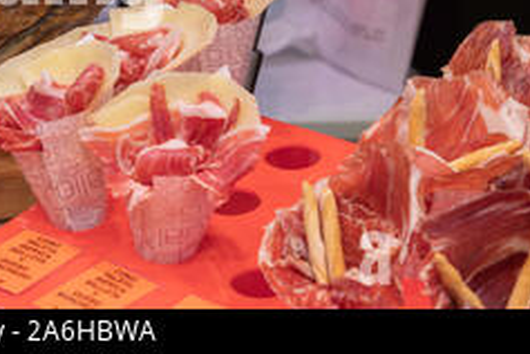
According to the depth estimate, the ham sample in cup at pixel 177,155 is 3.8 feet from the camera.
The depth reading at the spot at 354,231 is 3.7 feet.
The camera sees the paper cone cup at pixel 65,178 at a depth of 4.0 feet.
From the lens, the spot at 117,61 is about 4.1 feet away.
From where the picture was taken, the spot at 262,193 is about 4.3 feet away.
